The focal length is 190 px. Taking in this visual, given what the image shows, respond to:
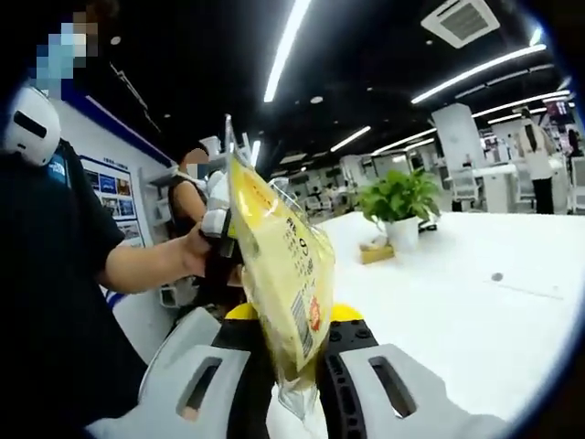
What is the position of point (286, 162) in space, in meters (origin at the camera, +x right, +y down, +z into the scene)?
(-0.211, -1.572, 5.479)

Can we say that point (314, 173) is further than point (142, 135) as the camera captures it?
Yes

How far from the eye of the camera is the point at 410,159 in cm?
452.6

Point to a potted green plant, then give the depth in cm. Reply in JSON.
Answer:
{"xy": [398, 207], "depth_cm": 61.0}

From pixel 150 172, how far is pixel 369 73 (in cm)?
383.8

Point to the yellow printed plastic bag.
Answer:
[279, 270]

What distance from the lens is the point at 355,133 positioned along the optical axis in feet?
15.442

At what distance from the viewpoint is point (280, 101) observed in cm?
296.7

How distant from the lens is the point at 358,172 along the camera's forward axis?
504.1 centimetres

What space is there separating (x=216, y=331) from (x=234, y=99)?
10.265ft

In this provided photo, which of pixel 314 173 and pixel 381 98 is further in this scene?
pixel 314 173

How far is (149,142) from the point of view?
2.227 metres

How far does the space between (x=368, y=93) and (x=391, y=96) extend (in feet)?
2.025

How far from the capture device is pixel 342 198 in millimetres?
5202

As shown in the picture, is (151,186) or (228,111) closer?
(151,186)

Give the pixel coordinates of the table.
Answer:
(457, 293)

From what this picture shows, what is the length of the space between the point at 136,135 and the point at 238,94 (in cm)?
164.0

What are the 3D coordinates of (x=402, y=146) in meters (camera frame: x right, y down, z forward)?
(3.062, -1.959, 4.576)

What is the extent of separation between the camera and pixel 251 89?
241.9 cm

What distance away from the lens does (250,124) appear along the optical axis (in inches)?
136.11
